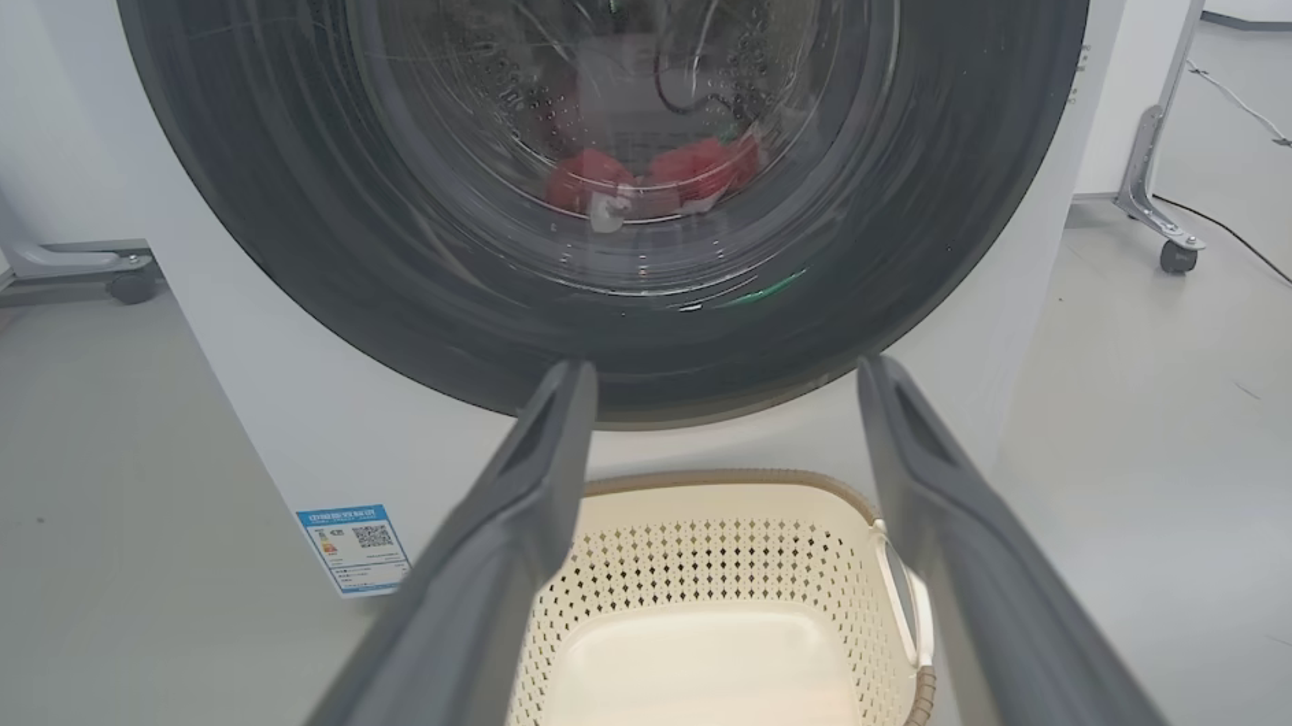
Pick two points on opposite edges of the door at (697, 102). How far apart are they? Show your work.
Actual size: about 45.1 cm
Edges: (151, 102), (1063, 102)
Apparent size = 1063 - 151 = 912 px
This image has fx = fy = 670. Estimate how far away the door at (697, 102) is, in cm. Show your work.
Depth = focal length * actual size / apparent size = 670 * 45.1 / 912 = 33.1 cm
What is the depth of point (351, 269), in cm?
36.9
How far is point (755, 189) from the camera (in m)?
0.425
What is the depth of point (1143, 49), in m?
1.012
